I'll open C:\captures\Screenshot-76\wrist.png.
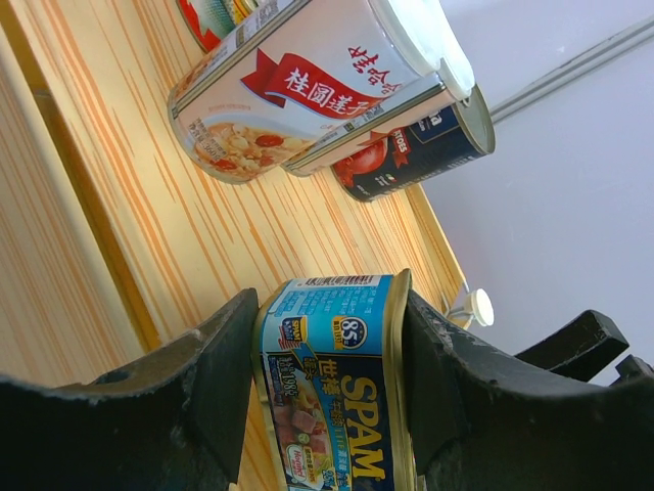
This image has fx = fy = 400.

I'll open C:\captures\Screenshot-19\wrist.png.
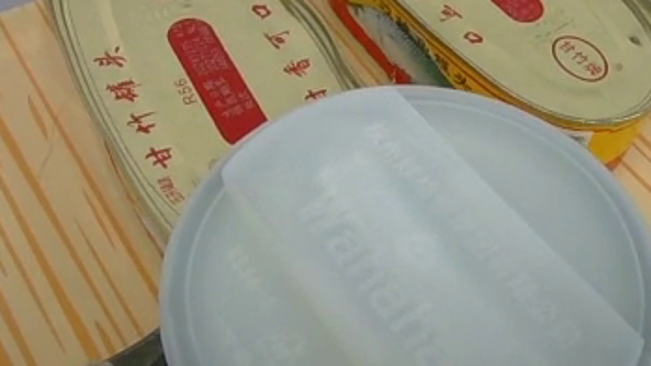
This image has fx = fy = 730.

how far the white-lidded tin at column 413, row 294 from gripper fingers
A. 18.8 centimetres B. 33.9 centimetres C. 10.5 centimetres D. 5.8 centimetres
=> D
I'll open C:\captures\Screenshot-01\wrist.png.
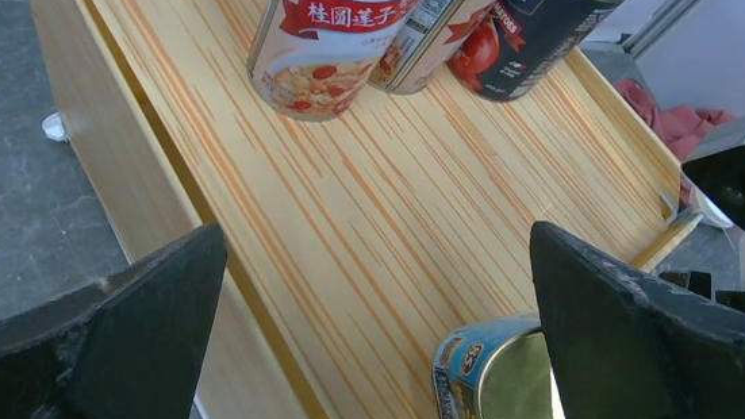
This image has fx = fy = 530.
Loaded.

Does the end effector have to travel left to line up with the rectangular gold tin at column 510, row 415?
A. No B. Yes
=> A
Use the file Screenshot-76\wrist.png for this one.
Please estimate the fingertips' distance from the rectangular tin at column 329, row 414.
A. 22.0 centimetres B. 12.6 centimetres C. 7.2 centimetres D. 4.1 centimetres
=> D
